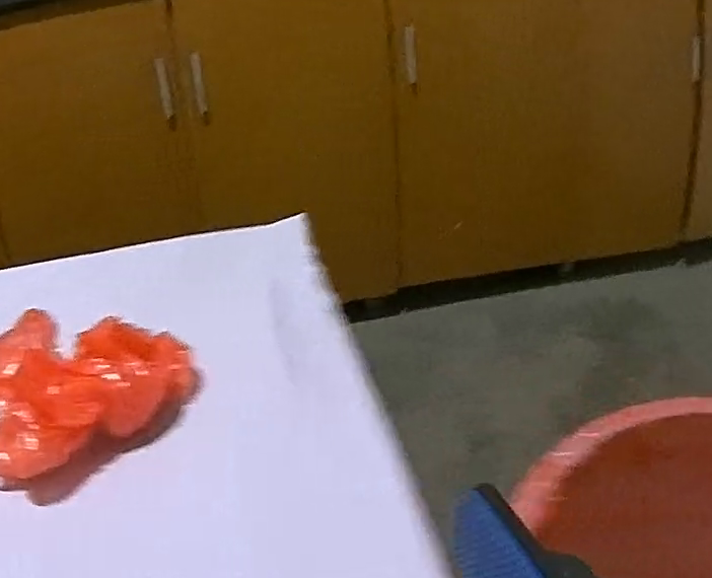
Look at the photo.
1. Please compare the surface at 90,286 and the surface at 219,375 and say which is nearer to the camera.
The surface at 219,375.
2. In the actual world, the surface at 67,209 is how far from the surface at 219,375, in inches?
That's roughly 33.1 inches.
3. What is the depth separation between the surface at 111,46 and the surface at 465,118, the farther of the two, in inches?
Around 9.3 inches deeper.
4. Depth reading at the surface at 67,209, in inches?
Looks like 40.7 inches.
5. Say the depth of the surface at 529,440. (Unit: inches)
I'd say 39.7 inches.
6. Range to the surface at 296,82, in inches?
41.5 inches or so.
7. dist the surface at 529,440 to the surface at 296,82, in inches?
That's roughly 28.6 inches.
